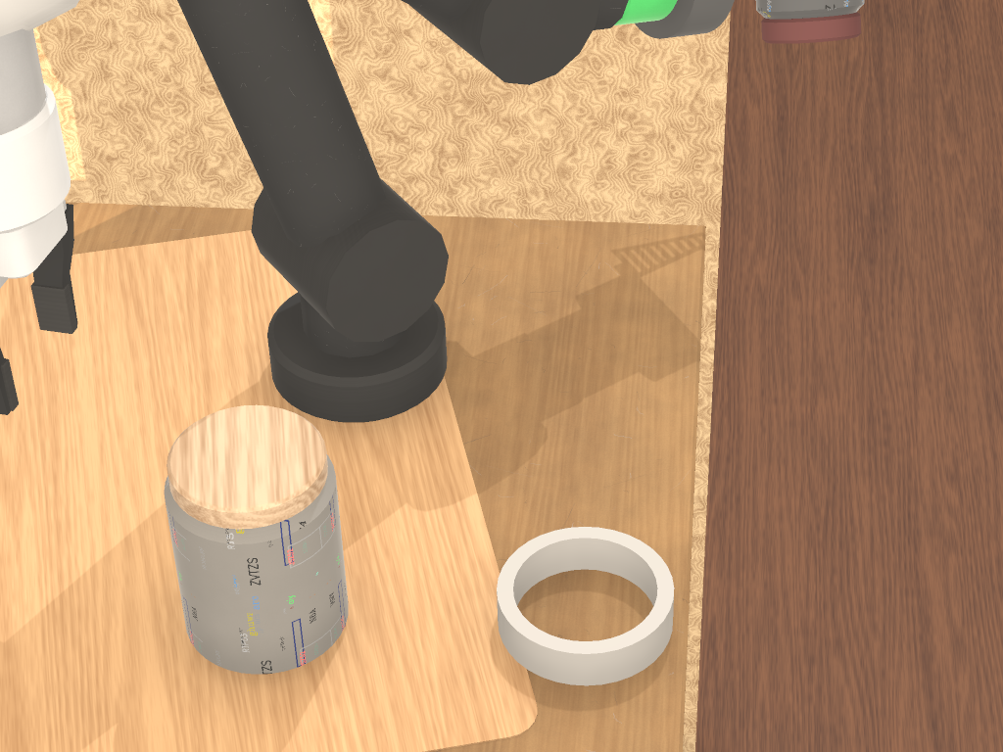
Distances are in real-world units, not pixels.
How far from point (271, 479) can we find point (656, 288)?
1.269 feet

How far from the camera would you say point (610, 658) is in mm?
1160

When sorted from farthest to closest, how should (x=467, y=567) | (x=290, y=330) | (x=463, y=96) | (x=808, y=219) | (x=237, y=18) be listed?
(x=808, y=219)
(x=463, y=96)
(x=290, y=330)
(x=467, y=567)
(x=237, y=18)

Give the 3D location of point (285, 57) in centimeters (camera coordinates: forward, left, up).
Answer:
(116.9, 11.2, 16.5)

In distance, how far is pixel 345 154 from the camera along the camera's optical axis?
1.231 meters

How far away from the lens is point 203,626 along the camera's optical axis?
3.825 ft

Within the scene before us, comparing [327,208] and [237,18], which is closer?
[237,18]

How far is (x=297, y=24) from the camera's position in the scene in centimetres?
116.6

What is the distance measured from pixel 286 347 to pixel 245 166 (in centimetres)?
33.5

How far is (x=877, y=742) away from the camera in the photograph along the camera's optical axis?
2.016 meters

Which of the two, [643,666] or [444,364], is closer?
[643,666]

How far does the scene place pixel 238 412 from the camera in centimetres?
115.8

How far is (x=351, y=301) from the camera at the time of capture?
127.2cm

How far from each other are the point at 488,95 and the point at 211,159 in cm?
21.2

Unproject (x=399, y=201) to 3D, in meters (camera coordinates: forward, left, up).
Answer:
(1.284, 0.058, 0.099)

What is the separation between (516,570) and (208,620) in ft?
0.544

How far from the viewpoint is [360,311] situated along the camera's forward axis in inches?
50.44
